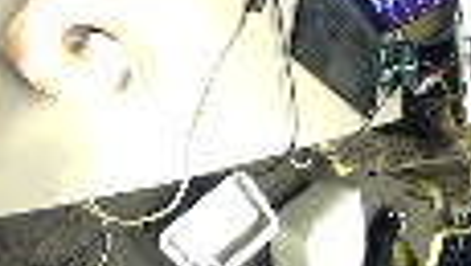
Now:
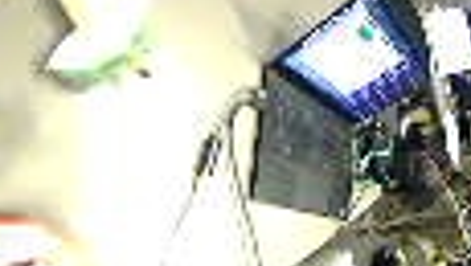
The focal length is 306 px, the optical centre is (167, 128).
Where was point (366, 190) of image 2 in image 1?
[390, 98]
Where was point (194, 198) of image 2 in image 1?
[243, 29]
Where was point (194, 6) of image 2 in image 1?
out of view
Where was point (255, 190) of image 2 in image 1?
[295, 48]
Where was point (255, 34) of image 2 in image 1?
out of view
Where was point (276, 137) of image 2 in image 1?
[316, 8]
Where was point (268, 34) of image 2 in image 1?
out of view
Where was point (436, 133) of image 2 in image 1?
[452, 103]
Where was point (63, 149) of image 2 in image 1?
out of view
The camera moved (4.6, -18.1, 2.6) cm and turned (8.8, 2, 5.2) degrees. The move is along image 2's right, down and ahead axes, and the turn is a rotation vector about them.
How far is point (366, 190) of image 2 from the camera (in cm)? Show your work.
In image 1: (390, 98)
Lens distortion: too large to triangulate
Depth ≈ 76.2 cm
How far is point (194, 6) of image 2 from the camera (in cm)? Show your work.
In image 1: out of view, so can't triangulate
Depth ≈ 48.3 cm
